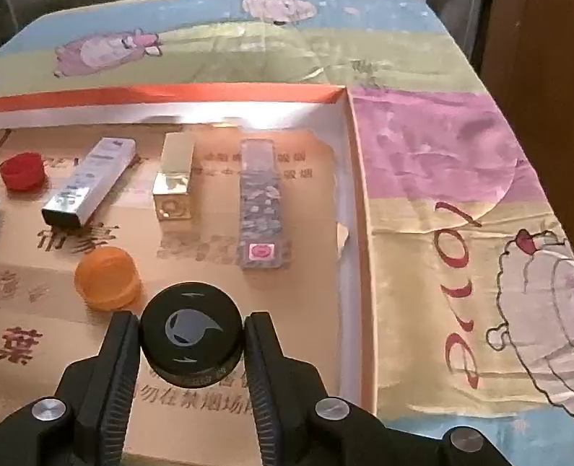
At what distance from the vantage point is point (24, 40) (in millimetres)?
448

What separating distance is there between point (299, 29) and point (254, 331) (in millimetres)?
381

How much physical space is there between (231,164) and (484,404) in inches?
7.53

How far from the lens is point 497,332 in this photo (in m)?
0.20

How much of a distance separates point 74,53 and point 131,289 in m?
0.33

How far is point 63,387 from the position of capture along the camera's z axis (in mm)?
82

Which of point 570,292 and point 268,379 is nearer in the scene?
point 268,379

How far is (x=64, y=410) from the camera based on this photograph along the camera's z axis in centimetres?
7.2

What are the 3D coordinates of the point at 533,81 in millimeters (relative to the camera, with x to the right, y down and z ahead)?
(486, -272, 726)

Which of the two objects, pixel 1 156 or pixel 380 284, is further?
pixel 1 156

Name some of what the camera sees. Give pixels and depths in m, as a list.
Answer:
- black round lid (190, 333): 0.116 m
- pastel cartoon-sheep cloth (441, 163): 0.276 m

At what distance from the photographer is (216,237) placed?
0.23 m

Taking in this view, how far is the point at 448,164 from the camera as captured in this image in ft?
0.90

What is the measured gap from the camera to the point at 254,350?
10.6cm

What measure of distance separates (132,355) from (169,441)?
7.7 centimetres

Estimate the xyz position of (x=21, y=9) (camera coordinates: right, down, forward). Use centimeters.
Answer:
(-109.5, -96.8, 147.8)

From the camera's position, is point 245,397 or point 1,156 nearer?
point 245,397

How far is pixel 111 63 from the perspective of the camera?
0.38 meters
